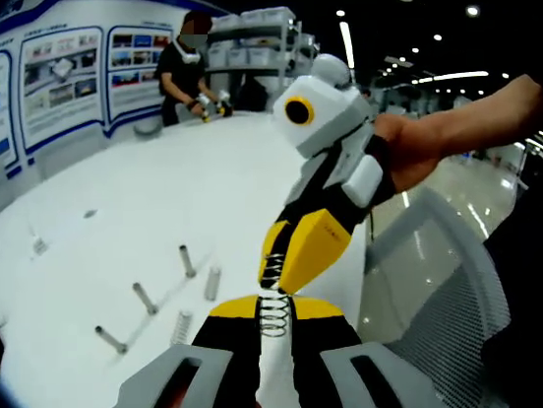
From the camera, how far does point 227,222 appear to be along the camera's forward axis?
1.323ft

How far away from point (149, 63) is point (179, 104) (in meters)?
1.269

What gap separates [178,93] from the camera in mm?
1151

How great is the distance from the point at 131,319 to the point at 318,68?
1.183 feet

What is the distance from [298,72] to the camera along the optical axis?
2.829 m

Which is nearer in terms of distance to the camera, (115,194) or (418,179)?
(418,179)

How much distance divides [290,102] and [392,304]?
289mm

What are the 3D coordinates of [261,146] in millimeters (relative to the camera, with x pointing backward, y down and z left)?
(-841, -238, 43)

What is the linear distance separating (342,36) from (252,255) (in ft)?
19.669

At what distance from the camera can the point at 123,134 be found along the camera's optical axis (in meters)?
1.814

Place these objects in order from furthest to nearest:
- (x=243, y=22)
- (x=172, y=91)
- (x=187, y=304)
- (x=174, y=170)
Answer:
(x=243, y=22) → (x=172, y=91) → (x=174, y=170) → (x=187, y=304)

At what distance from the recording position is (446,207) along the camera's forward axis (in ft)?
0.719

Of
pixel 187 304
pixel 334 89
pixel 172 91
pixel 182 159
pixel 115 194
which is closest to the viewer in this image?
pixel 334 89

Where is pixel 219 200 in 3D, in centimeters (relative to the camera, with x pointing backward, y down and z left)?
(-46.9, -0.8, 11.8)

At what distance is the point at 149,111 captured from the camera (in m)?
2.041

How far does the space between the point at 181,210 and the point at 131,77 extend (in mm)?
2259

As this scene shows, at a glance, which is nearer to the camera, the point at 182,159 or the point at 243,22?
the point at 182,159

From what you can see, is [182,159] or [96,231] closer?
[96,231]

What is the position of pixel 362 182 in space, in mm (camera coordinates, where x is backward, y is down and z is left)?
(-118, -13, -55)

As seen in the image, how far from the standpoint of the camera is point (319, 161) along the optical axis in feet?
0.579

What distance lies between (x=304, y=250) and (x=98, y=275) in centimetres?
34.9

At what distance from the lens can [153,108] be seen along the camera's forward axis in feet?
6.876

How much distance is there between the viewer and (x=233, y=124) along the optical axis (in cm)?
122.9
